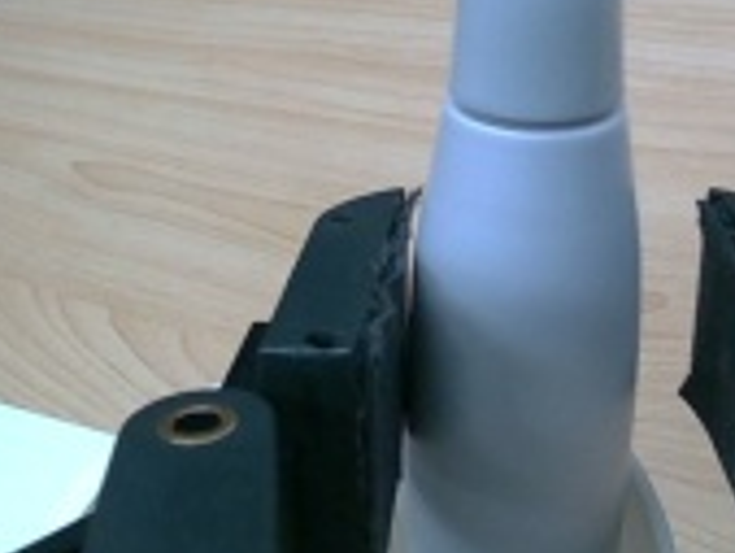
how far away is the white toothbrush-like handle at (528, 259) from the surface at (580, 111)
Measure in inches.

0.5

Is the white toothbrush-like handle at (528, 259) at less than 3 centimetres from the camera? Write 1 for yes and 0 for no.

0

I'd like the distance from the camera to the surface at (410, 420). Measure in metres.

0.095

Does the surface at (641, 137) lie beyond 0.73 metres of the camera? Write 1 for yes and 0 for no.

0

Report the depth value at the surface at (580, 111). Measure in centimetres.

7.7

